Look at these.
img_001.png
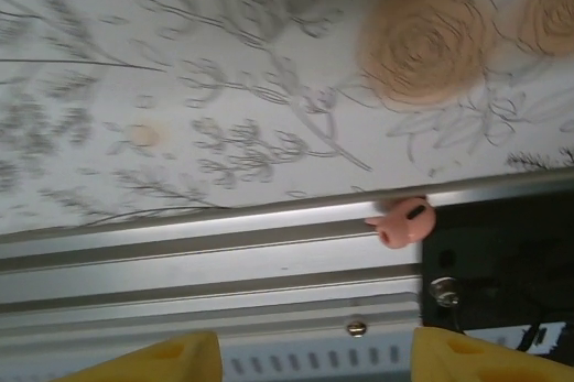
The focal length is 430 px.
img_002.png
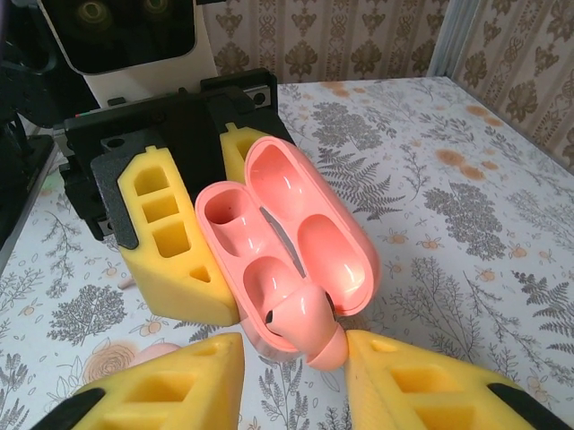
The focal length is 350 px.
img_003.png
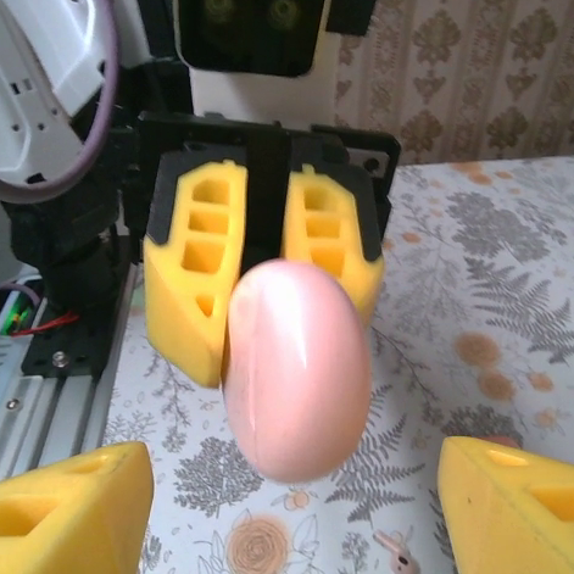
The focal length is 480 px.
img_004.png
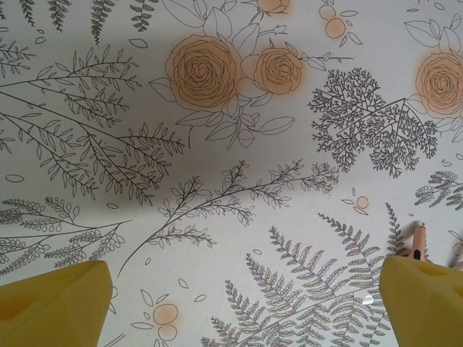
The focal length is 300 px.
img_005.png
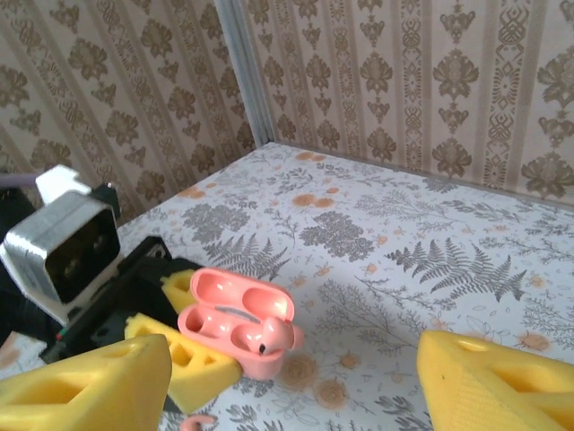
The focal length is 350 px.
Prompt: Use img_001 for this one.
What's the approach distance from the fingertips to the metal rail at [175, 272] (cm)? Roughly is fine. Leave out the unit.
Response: 9

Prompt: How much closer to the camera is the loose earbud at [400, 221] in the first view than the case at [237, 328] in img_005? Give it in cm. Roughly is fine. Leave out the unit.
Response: 3

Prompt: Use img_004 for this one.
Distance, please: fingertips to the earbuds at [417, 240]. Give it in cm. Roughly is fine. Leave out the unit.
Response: 13

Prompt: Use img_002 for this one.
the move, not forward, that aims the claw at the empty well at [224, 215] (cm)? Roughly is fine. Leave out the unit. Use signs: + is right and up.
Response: [-2, 2]

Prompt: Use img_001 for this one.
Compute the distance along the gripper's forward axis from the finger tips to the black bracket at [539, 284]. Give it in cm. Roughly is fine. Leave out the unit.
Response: 8

